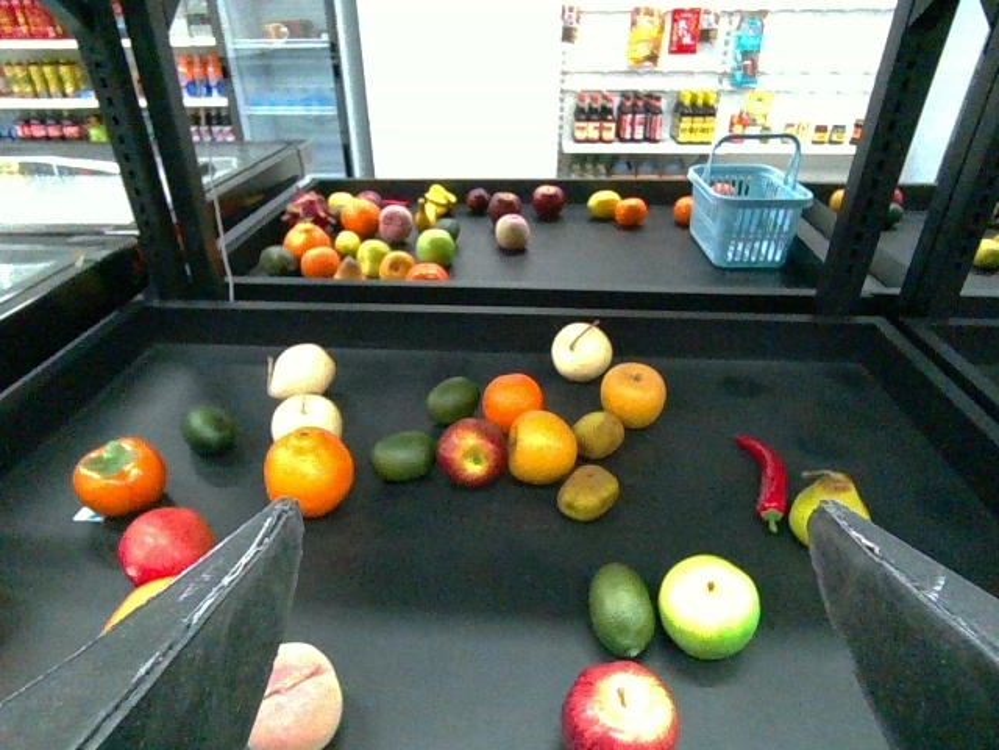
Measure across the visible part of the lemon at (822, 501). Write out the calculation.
Actual span ≈ 6.8 cm
Edge pixels: (788, 516), (854, 488)
Span in pixels = √((854 − 788)² + (516 − 488)²) = 72 px
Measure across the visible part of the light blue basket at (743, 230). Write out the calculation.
Actual span ≈ 26.5 cm
Edge pixels: (693, 201), (812, 201)
Span in pixels = 812 − 693 = 119 px
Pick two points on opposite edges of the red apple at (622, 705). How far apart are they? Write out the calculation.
Actual span ≈ 7.7 cm
Edge pixels: (564, 705), (675, 705)
Span in pixels = 675 − 564 = 111 px
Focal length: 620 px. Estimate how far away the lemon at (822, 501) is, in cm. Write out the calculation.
Distance from the camera = focal length × actual span / span in pixels = 620 × 6.8 / 72 = 58.6 cm
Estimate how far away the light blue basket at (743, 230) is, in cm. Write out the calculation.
Distance from the camera = focal length × actual span / span in pixels = 620 × 26.5 / 119 = 138.1 cm
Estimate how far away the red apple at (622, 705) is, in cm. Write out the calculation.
Distance from the camera = focal length × actual span / span in pixels = 620 × 7.7 / 111 = 43.0 cm
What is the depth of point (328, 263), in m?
1.254
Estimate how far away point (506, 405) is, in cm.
77.5
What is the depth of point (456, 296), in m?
1.085
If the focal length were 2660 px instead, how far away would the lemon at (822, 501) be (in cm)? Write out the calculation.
Distance from the camera = focal length × actual span / span in pixels = 2660 × 6.8 / 72 = 251.2 cm
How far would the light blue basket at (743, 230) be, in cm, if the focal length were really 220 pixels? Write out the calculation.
Distance from the camera = focal length × actual span / span in pixels = 220 × 26.5 / 119 = 49.0 cm
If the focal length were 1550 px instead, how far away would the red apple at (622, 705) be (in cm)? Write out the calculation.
Distance from the camera = focal length × actual span / span in pixels = 1550 × 7.7 / 111 = 107.5 cm
